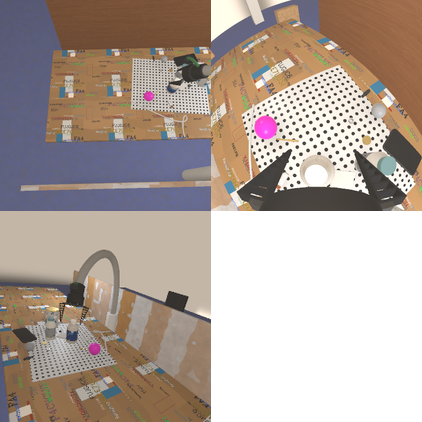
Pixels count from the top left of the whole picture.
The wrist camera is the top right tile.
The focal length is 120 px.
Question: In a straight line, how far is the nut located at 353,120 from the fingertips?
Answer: about 15.3 centimeters

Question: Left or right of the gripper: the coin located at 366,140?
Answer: right

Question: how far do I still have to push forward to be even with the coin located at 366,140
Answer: about 10.9 centimeters

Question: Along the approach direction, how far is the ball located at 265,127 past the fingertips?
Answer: about 7.4 centimeters

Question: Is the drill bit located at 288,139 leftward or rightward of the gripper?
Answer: left

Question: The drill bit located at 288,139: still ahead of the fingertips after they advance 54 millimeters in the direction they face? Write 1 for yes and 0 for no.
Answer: 1

